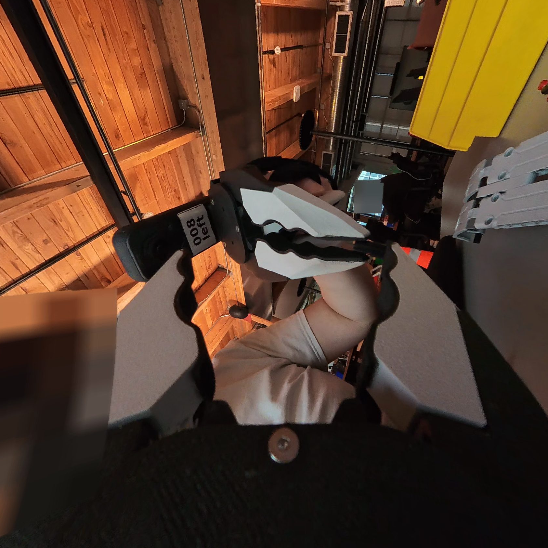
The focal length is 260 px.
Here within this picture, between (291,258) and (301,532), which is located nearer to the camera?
(301,532)

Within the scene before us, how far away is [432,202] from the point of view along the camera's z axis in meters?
3.84

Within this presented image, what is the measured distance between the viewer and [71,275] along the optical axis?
2.70 metres

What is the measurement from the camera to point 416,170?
10.210 ft

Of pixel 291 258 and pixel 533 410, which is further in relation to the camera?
pixel 291 258

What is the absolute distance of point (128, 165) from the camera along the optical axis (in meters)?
2.52

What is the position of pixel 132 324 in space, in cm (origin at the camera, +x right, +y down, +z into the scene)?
(-4.4, 1.5, 8.6)

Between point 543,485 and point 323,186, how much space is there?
0.21 meters

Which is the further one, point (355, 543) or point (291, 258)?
point (291, 258)

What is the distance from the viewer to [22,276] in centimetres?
234.3

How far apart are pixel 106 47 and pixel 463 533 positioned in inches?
132.53

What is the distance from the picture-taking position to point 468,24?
243 millimetres

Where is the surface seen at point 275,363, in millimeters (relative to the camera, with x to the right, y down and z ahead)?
(4, 142, 432)

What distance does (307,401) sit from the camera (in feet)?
1.19

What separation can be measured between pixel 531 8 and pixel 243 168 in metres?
0.32

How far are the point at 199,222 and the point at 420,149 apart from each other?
2.91 metres

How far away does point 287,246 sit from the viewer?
0.18 metres

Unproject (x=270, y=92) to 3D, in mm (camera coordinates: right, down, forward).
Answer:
(-52, -3299, 4583)

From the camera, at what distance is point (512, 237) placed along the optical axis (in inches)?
7.62

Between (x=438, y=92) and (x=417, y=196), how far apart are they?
3.41 meters

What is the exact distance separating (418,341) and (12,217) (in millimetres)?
2651
